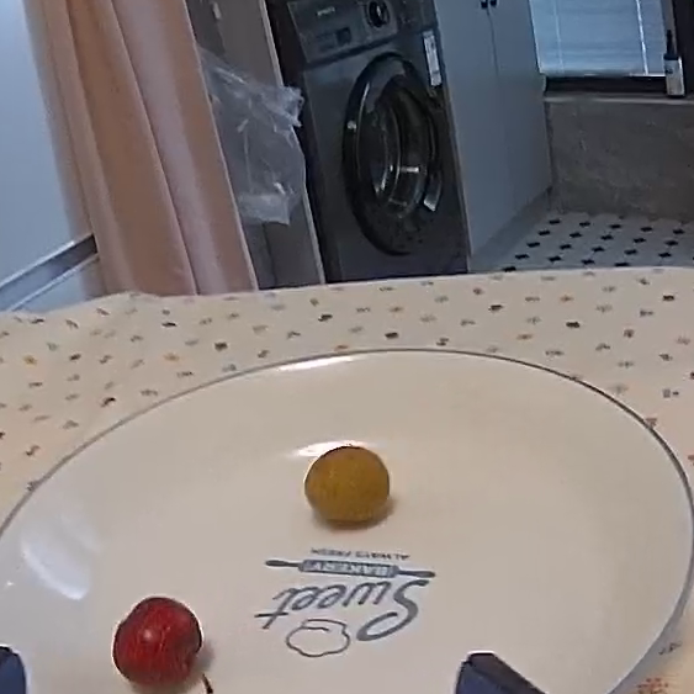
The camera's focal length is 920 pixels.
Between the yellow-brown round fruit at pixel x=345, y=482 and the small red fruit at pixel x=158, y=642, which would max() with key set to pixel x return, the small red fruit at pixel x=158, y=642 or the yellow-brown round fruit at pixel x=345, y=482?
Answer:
the yellow-brown round fruit
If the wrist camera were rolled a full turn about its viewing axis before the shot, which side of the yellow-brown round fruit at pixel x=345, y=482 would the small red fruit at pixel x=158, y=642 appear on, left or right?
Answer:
left
